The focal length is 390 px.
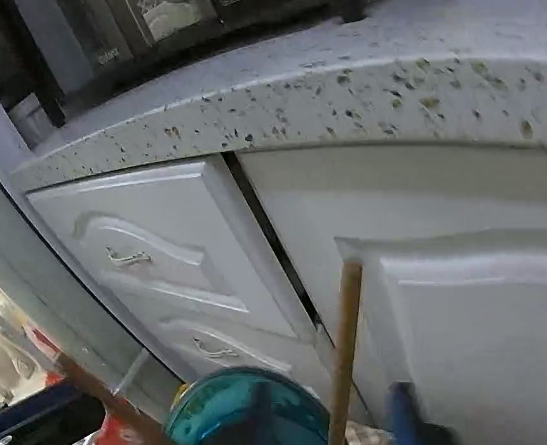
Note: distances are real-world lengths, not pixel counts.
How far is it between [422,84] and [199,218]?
20.9 centimetres

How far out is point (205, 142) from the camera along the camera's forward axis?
0.245 m

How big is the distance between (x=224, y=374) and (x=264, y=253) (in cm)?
14.0

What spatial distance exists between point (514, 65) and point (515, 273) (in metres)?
0.142

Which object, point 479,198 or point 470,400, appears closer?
point 479,198

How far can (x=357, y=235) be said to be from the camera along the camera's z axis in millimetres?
264

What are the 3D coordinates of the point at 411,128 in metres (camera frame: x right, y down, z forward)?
(0.060, -0.044, 0.165)

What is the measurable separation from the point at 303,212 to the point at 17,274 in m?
0.574

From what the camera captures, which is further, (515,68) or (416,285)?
(416,285)

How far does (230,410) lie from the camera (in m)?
0.201

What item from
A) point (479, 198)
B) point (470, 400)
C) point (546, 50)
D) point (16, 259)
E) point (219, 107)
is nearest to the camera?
point (546, 50)

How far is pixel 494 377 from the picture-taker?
284 millimetres

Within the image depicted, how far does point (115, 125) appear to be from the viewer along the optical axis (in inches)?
11.22

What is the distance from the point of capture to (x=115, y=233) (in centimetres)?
43.2

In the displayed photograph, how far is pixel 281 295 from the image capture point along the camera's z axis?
0.346 m

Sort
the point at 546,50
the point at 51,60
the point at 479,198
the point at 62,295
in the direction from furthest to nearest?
the point at 62,295, the point at 51,60, the point at 479,198, the point at 546,50

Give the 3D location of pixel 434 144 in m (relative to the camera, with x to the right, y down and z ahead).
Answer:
(0.078, -0.041, 0.181)

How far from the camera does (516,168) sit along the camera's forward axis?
0.535 ft

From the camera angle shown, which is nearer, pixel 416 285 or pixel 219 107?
pixel 219 107

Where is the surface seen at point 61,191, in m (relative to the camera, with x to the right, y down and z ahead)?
(-0.263, -0.049, 0.438)

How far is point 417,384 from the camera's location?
367mm

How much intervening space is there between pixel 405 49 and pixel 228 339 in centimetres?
45.6

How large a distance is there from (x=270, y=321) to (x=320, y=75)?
10.76 inches
